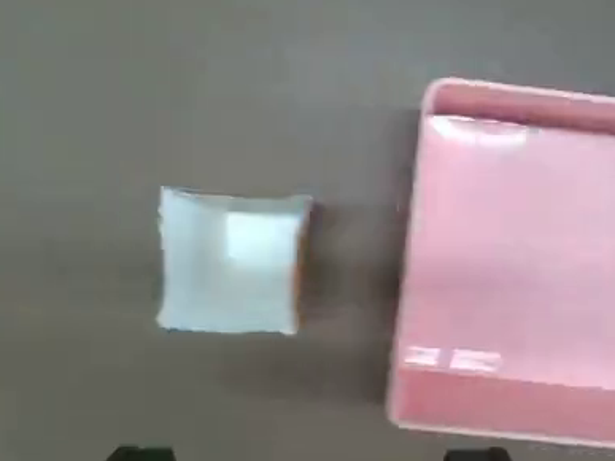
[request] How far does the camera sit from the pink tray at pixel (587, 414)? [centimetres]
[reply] 45.7 centimetres
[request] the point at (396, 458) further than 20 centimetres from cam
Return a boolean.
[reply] True
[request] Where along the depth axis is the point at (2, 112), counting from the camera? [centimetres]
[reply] 52.7 centimetres
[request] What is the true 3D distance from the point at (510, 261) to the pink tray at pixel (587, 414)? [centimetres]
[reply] 13.5 centimetres
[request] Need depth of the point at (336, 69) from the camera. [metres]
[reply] 0.500 metres
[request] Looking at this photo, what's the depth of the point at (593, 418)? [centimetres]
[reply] 44.8 centimetres
